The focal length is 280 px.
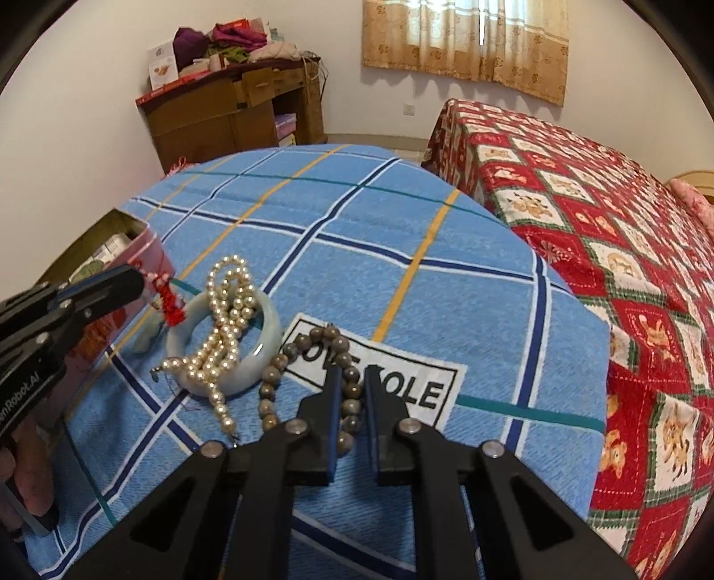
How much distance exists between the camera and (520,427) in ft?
0.286

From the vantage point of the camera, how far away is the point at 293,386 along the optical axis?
0.416 feet

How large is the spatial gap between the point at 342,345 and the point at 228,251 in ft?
0.415

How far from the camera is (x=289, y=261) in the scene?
180 millimetres

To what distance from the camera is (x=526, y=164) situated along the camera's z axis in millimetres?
330

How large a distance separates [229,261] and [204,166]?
0.281 meters

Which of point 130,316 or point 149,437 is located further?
point 130,316

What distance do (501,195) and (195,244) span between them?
34.0 cm

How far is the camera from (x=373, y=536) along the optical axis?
0.250ft

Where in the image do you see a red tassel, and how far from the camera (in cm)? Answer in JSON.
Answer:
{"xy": [171, 302], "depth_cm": 13.1}

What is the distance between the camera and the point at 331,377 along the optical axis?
0.351 feet

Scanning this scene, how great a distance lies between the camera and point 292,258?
0.593 ft

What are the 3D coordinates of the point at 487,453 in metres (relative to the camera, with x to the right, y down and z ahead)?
(0.039, 0.042, 0.061)

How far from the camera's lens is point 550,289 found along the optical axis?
11.8 centimetres

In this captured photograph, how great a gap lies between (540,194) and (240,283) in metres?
0.352

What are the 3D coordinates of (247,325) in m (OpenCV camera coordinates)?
(-0.058, 0.012, 0.150)

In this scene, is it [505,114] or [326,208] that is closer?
[326,208]

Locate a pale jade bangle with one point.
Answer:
[268,330]

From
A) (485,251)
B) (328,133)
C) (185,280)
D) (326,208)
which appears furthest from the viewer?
(328,133)

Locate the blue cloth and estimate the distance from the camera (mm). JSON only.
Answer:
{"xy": [357, 246], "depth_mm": 180}

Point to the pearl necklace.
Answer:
[225, 330]

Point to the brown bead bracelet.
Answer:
(307, 384)

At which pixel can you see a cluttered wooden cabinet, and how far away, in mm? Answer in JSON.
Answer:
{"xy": [231, 112], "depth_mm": 844}
